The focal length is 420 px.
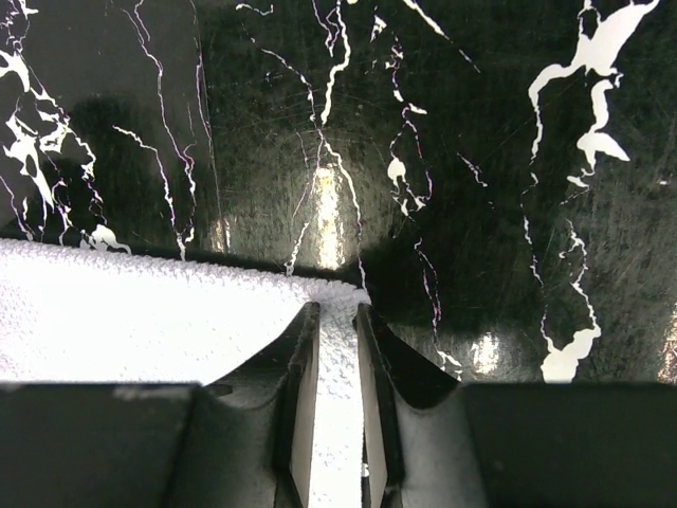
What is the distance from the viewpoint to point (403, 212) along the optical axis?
0.447ft

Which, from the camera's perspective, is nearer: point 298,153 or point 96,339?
point 298,153

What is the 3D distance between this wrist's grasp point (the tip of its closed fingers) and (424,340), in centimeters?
3.3

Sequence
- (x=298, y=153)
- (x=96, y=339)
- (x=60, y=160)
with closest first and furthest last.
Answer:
(x=298, y=153) < (x=60, y=160) < (x=96, y=339)

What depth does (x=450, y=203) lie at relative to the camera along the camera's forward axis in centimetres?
13.1

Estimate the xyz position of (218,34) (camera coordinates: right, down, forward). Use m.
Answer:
(-0.041, -0.074, 0.135)

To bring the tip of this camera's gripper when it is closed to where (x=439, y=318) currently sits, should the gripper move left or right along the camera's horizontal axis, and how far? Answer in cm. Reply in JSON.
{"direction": "right", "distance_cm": 3.6}

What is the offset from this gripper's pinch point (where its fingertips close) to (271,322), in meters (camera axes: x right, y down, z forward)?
(-0.027, 0.006, 0.016)

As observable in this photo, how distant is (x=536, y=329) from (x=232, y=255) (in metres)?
0.114

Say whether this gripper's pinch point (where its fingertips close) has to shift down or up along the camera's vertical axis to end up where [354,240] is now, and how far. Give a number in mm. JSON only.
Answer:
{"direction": "up", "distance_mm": 26}

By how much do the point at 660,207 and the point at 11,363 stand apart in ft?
0.981

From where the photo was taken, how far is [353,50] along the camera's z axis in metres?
0.124

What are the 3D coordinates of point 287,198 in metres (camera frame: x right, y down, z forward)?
(-0.020, -0.021, 0.148)

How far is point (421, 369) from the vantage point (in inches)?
3.41

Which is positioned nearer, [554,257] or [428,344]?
[554,257]

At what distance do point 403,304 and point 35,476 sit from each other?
12.5 centimetres

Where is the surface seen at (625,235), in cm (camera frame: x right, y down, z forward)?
(8.2, -0.7, 11.8)

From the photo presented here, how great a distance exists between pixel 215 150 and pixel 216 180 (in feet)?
0.036

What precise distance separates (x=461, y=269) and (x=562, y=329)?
0.037 meters

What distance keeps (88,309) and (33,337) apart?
0.046 m

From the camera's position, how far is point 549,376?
0.458 ft

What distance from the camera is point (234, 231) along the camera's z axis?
0.523 ft

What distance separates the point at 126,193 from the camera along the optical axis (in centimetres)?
17.0

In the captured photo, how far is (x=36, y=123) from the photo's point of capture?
0.565 feet

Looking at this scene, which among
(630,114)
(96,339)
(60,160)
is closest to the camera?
(630,114)

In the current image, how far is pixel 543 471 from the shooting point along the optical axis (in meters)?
0.030

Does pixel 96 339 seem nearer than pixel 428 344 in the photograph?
No
